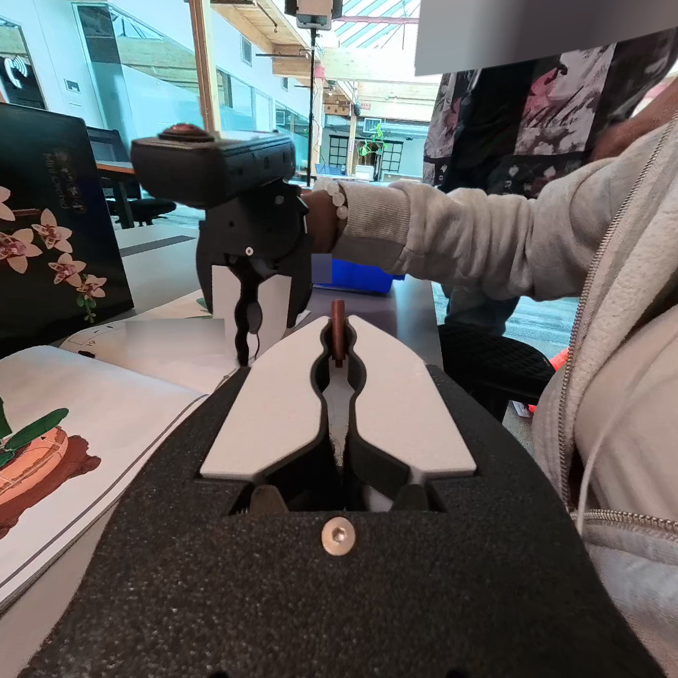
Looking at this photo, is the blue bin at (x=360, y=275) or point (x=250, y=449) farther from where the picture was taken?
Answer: The blue bin at (x=360, y=275), I'd say.
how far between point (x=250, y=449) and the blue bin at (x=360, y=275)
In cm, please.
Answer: Straight line: 41.0 cm.
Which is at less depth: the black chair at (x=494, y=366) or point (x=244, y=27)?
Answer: The black chair at (x=494, y=366) is closer.
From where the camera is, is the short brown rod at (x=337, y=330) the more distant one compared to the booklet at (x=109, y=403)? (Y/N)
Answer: N
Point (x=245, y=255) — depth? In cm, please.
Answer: I'd say 21.3 cm.
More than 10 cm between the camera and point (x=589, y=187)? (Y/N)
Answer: Y
